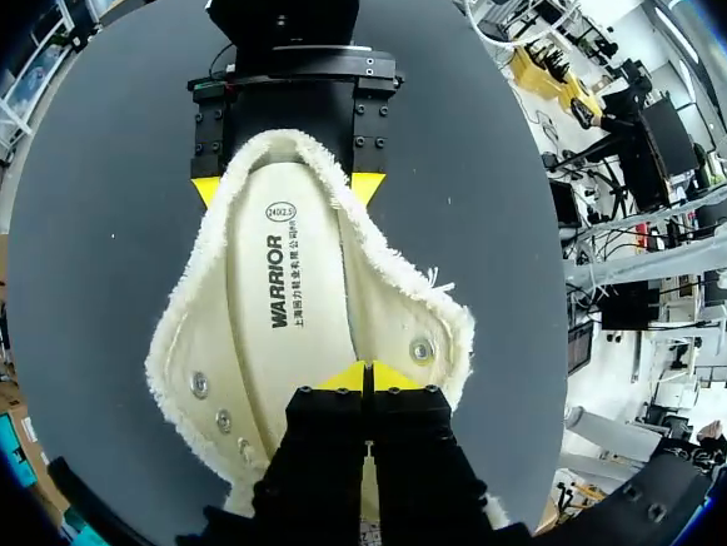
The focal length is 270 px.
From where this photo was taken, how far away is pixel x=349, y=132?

0.181m

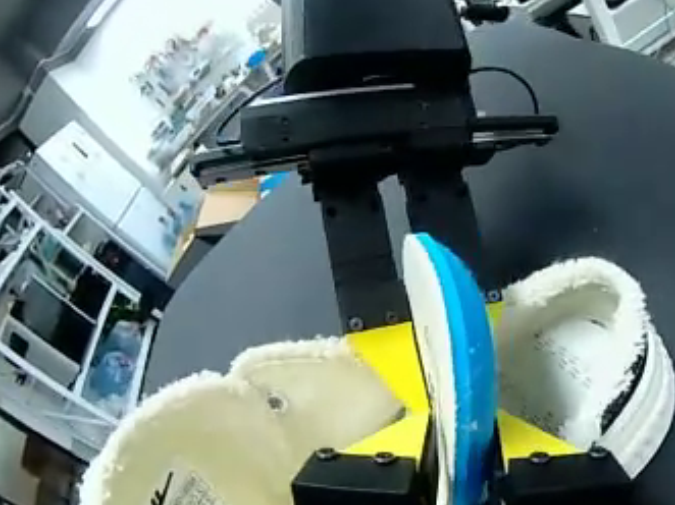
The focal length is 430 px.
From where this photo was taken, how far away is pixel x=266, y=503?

0.145m

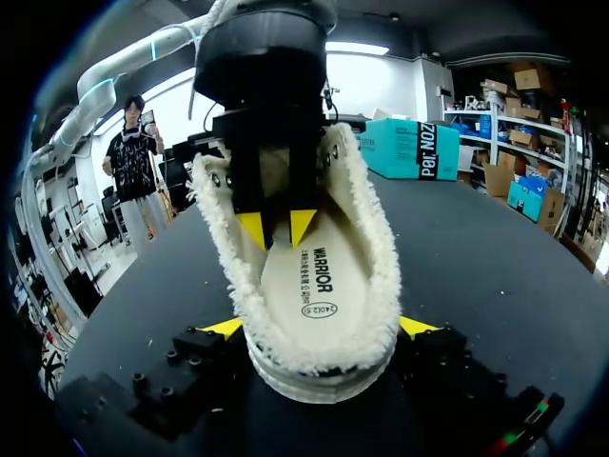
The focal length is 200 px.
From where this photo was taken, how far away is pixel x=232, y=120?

0.109m

